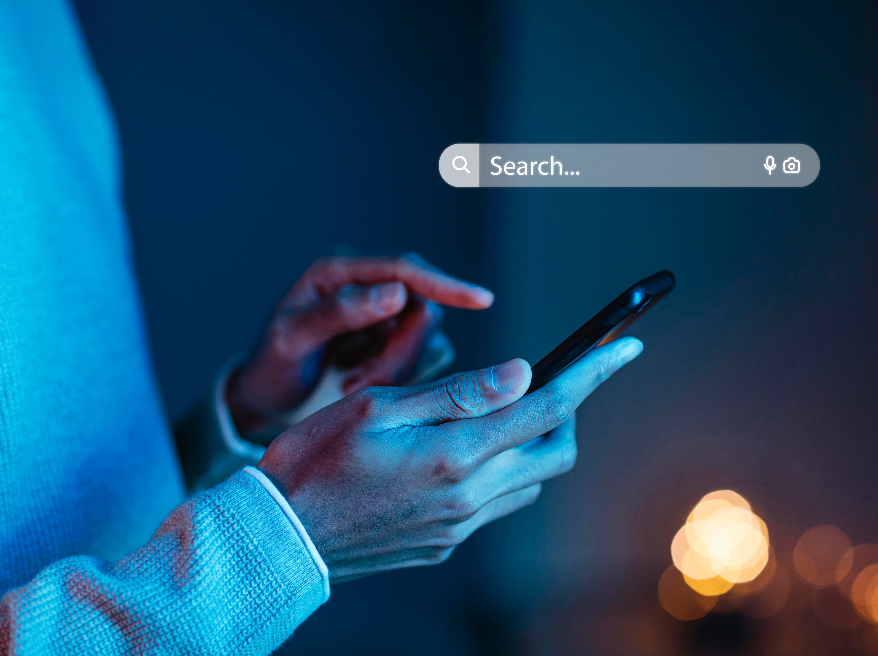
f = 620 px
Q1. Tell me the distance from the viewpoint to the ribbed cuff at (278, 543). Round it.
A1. The camera is 27 cm from the ribbed cuff at (278, 543).

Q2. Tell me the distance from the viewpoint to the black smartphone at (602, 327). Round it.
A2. The camera is 31 cm from the black smartphone at (602, 327).

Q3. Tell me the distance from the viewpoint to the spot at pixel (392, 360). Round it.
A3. The camera is 45 cm from the spot at pixel (392, 360).

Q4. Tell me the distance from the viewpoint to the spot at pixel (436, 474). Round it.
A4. The camera is 29 cm from the spot at pixel (436, 474).

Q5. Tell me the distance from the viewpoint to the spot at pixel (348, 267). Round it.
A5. The camera is 45 cm from the spot at pixel (348, 267).

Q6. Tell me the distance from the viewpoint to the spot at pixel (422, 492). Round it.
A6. The camera is 29 cm from the spot at pixel (422, 492).

